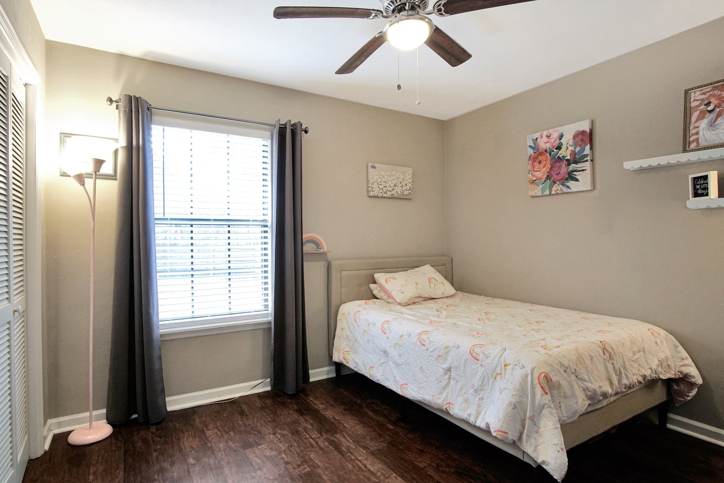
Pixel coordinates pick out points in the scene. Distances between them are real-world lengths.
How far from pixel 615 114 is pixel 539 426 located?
2259 mm

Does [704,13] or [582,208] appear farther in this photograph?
[582,208]

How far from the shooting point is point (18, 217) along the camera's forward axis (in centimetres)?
208

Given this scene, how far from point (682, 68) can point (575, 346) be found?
1.91 m

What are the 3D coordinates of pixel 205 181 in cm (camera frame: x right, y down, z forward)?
(-119, -46, 305)

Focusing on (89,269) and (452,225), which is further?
(452,225)

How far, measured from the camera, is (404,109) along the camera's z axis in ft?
13.0

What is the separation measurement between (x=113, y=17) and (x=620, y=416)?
11.8 ft

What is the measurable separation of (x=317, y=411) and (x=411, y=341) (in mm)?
936

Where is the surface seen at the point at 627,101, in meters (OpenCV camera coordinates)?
(1.84, -0.97, 2.78)

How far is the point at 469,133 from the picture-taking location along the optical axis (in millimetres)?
4031

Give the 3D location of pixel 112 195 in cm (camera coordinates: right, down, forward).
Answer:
(-170, -32, 275)

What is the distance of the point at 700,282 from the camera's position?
246cm

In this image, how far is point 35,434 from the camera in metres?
2.24

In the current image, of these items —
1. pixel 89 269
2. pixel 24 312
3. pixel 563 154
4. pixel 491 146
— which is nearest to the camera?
pixel 24 312

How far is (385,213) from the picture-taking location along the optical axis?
12.9 feet

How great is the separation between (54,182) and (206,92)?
120 centimetres

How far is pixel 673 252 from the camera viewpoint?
257cm

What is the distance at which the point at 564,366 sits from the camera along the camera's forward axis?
6.24 ft

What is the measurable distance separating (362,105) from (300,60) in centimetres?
103

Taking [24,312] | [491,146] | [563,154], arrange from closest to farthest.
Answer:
[24,312] → [563,154] → [491,146]

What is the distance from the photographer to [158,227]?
289 centimetres

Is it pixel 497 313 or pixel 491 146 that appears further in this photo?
pixel 491 146
